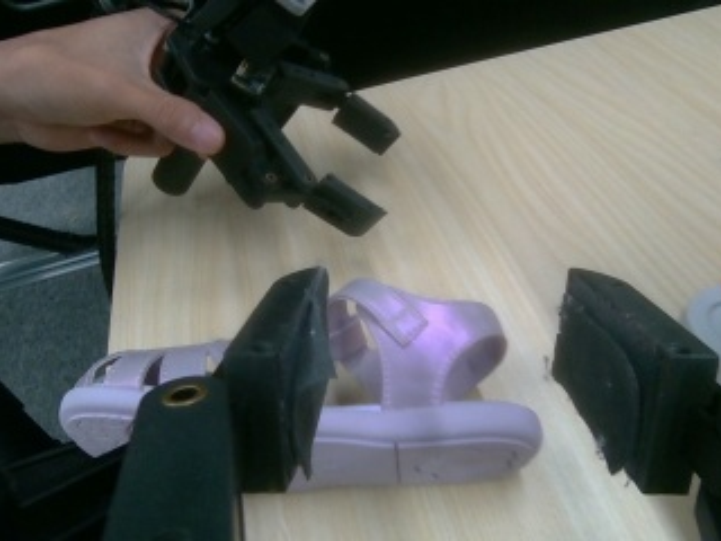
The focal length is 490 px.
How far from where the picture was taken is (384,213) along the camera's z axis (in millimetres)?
260

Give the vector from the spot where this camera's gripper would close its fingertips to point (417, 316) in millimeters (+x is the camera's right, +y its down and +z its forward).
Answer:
(3, 11, 69)

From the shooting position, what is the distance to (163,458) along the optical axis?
57mm

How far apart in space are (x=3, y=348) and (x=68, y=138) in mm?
1060

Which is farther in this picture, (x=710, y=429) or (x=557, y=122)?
(x=557, y=122)

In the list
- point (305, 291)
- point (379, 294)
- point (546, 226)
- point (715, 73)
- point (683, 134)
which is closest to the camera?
point (305, 291)

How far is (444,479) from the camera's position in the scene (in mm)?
188

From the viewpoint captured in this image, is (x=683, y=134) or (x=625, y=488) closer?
(x=625, y=488)

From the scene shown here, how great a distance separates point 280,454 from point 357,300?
0.386 ft

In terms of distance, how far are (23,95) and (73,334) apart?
996mm

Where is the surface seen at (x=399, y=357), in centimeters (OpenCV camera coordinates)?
(1.4, 3.1, 17.5)

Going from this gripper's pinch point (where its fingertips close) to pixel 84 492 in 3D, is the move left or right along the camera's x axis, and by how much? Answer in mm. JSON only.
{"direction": "left", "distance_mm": 53}

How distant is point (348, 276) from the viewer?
283 millimetres

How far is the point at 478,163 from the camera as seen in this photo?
0.33 meters

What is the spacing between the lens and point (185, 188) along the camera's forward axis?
315 mm

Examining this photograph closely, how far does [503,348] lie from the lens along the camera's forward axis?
19.5cm

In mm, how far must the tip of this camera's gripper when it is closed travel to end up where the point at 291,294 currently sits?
38

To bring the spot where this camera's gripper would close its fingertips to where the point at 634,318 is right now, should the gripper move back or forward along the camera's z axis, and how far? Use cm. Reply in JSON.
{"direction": "back", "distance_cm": 3.8}

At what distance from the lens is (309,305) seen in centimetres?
8.6

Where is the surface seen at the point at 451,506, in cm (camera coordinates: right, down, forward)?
(3.8, 9.7, 19.8)

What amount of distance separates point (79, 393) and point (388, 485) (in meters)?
0.12

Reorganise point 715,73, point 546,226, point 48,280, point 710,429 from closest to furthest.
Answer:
1. point 710,429
2. point 546,226
3. point 715,73
4. point 48,280

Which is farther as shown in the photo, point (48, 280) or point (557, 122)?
point (48, 280)

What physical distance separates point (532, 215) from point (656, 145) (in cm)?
11.0

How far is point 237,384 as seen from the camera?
69 mm

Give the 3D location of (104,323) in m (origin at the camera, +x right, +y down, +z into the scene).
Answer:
(-0.546, 0.114, 1.097)

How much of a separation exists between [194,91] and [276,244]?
10.4 cm
